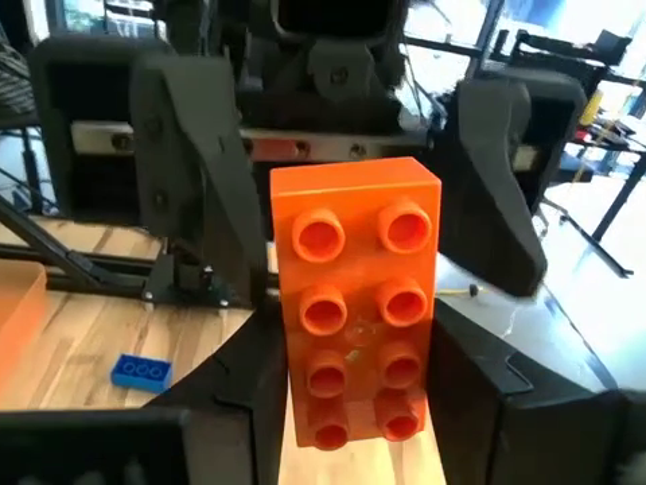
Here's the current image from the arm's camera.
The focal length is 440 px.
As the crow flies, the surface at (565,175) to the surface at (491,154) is 3.44 metres.
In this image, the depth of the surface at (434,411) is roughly 0.08 metres.
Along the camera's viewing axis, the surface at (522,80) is 0.16 metres out.
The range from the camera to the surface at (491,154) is 0.13 metres.
